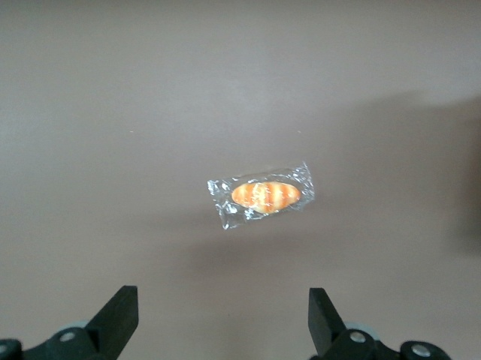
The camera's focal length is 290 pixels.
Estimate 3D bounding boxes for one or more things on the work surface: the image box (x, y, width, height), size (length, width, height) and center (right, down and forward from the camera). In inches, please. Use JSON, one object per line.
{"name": "plastic wrapped bread", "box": [207, 163, 108, 66], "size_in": [8.1, 4.0, 0.9], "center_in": [1.8, 1.3, 23.2]}

